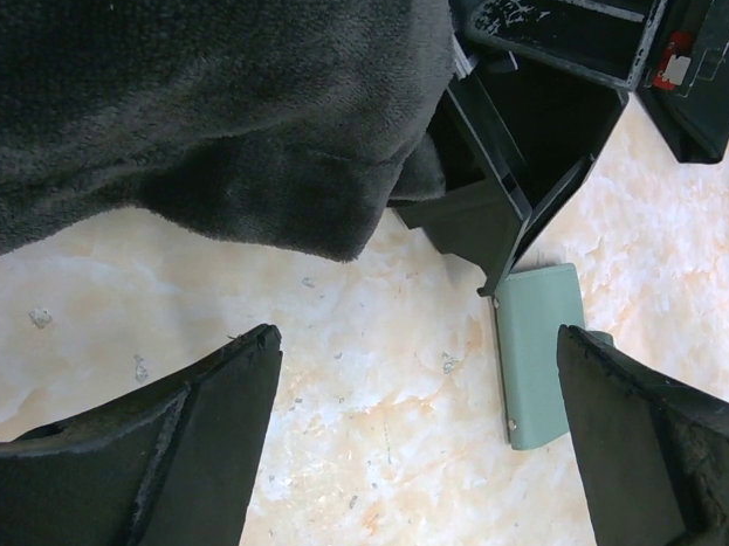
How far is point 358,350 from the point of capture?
0.834 ft

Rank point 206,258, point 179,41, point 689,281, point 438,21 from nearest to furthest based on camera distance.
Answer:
1. point 179,41
2. point 438,21
3. point 206,258
4. point 689,281

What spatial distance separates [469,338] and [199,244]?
6.20 inches

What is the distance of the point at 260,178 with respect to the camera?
6.17 inches

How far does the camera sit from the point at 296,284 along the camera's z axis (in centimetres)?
24.1

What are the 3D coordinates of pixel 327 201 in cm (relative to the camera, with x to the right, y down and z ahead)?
(-1.2, -2.4, 17.4)

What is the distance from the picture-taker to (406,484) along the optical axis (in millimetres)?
262

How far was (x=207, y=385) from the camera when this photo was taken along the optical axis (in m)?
0.101

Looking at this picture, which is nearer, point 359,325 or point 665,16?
point 665,16

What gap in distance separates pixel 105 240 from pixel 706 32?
22.7 centimetres

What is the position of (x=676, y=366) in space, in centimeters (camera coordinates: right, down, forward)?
(26.9, 8.1, 40.7)

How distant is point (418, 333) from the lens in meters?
0.274

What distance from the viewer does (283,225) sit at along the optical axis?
0.174m

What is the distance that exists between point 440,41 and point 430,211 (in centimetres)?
12.2

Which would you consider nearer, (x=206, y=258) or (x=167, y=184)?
(x=167, y=184)

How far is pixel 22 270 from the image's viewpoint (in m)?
0.190

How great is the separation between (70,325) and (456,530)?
0.710ft

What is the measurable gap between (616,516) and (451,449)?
185 millimetres

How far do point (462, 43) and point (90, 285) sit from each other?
181 millimetres

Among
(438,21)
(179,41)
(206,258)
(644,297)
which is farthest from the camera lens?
(644,297)

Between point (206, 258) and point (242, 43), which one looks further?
point (206, 258)

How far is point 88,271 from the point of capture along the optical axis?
0.200m

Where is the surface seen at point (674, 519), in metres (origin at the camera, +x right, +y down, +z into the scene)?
(0.050, 0.040, 0.076)
